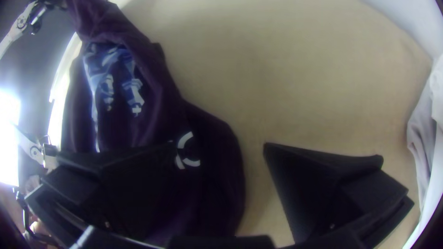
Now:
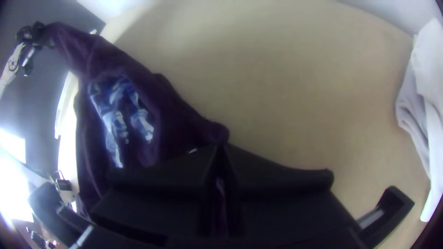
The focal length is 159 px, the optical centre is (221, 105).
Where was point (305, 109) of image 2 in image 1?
[315, 105]
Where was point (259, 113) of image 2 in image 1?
[261, 100]
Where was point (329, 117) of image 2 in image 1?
[339, 120]
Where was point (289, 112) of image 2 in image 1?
[296, 106]
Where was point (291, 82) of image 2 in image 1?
[304, 72]
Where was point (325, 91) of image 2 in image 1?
[339, 91]
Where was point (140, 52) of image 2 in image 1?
[143, 19]
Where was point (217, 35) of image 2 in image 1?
[228, 9]
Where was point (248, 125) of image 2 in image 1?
[247, 112]
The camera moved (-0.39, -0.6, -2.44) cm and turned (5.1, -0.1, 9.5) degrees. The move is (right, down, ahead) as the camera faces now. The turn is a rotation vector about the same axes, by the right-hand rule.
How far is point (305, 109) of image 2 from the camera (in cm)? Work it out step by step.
In image 1: (315, 105)
Lens distortion: too large to triangulate
Estimated depth ≈ 14.7 cm
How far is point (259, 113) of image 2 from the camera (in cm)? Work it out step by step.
In image 1: (261, 100)
Lens distortion: small
With the camera's turn undone = (261, 100) rotated by (-5.1, 0.1, -9.5) degrees = (261, 108)
Parallax in y = 108 - 113 = -5 px, too small to triangulate
Estimated depth ≈ 16.3 cm
